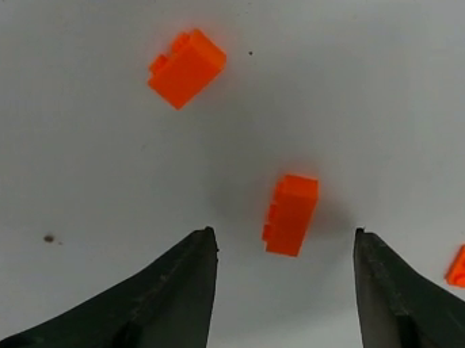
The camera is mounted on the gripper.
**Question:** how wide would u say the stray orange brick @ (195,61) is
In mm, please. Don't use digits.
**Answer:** Ten millimetres

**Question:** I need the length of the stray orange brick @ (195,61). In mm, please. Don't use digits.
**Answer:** Seventeen millimetres

